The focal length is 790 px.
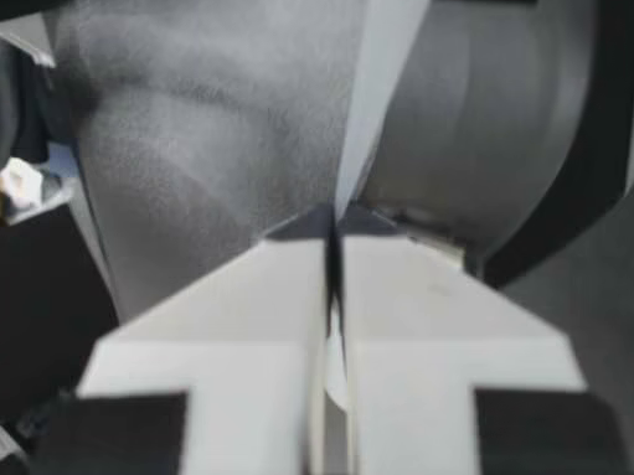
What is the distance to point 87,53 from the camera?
37.1 centimetres

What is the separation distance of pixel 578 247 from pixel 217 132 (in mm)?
158

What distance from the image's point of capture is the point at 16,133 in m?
0.76

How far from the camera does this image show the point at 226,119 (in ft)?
1.01

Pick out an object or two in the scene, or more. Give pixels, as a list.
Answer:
- strip [386, 68]

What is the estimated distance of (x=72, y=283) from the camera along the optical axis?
157.0 centimetres

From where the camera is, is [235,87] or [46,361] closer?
[235,87]

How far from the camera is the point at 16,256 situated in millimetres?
1553

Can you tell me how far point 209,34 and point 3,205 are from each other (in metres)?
1.58

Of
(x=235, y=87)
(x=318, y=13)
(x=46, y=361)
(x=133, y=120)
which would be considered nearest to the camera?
(x=318, y=13)

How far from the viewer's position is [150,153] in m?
0.36

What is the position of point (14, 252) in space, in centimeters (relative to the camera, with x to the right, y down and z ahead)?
(-59.3, 2.9, 155.4)

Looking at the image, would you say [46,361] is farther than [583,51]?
Yes

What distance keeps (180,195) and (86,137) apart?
8.2cm

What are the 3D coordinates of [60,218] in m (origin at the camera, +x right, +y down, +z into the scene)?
(-0.523, -0.038, 1.614)

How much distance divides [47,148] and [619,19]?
0.71 meters

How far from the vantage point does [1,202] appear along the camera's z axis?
1.74 meters

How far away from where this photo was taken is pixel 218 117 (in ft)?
1.02
